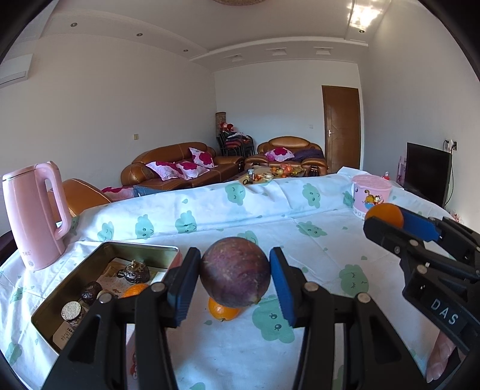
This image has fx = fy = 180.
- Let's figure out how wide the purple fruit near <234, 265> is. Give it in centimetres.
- 4.3 centimeters
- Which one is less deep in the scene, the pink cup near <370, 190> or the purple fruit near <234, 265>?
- the purple fruit
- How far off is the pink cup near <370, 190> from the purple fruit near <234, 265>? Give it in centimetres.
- 35.2 centimeters
